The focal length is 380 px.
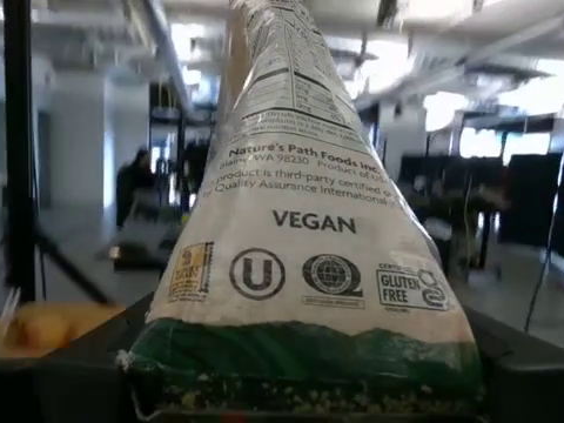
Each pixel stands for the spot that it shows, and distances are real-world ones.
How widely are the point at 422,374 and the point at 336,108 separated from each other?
66 mm

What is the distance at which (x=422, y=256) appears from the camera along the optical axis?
76 millimetres

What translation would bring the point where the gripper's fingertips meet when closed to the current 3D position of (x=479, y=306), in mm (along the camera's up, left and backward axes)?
(-822, -1749, -3376)

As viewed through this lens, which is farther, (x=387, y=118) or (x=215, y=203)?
(x=387, y=118)

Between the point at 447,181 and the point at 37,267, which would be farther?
the point at 447,181

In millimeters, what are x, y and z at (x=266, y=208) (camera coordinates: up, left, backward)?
(1, 3, -74)

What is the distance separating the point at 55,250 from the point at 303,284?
2.633 ft

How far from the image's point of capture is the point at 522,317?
328.6cm

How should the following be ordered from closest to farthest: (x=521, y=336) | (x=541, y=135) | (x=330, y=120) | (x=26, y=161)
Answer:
(x=521, y=336) < (x=330, y=120) < (x=26, y=161) < (x=541, y=135)

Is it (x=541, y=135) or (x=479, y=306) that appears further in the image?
(x=541, y=135)

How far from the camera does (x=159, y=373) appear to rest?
0.188 ft

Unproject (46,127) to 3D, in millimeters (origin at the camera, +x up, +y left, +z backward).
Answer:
(1026, 2873, -4433)

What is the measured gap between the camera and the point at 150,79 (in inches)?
177.89

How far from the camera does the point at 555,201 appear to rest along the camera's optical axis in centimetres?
433.8

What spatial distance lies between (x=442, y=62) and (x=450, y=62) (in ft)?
0.286

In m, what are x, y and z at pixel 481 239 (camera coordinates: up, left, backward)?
(-0.313, -2.244, -4.452)

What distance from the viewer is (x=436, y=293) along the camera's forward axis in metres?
0.072

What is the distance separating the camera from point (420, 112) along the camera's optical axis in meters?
4.797

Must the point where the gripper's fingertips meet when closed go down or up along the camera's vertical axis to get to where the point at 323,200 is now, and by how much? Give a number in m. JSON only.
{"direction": "up", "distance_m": 0.022}

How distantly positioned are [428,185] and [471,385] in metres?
4.962

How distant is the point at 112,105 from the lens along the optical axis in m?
4.502

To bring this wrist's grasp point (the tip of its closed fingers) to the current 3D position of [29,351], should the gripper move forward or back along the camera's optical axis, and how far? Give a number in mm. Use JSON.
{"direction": "forward", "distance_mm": 505}

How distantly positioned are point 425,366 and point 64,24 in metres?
4.522

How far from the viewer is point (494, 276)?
4463mm

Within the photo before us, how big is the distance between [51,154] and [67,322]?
459.5cm

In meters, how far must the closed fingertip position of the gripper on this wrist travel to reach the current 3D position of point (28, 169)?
0.745

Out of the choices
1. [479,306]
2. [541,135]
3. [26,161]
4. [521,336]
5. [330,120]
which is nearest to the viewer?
[521,336]
